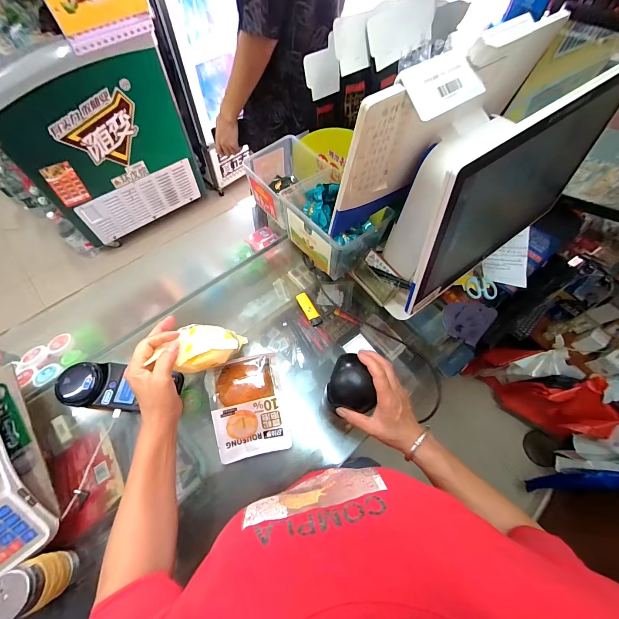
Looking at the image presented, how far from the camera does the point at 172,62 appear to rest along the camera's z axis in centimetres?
130.1

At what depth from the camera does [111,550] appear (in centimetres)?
33.2

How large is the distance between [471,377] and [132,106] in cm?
189.9

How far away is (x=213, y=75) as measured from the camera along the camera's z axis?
5.356ft

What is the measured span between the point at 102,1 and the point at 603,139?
149.5 cm

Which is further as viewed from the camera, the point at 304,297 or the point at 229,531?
the point at 304,297

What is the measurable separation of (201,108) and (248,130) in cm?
71.3

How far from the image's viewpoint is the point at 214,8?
1402 mm

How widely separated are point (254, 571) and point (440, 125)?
1.802ft

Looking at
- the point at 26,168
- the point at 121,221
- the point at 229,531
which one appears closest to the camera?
the point at 229,531

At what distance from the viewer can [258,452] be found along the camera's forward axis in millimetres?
489

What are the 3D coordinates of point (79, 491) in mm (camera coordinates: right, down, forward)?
(-360, 284, 465)

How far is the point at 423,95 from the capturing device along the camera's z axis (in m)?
0.329

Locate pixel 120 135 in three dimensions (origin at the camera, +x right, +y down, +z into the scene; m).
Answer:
(-0.826, -0.762, 1.300)

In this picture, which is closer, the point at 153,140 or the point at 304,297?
the point at 304,297

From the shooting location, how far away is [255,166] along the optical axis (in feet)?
2.334

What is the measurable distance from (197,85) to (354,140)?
4.803 feet

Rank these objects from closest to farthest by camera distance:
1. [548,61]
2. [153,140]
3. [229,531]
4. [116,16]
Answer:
[229,531], [548,61], [116,16], [153,140]

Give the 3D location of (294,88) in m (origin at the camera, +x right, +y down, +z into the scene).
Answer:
(-0.039, -0.598, 0.803)

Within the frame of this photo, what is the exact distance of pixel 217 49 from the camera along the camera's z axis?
154.6cm

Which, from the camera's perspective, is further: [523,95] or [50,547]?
[523,95]

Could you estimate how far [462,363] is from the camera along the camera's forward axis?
1.238m

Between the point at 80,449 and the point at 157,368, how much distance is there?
0.419 m
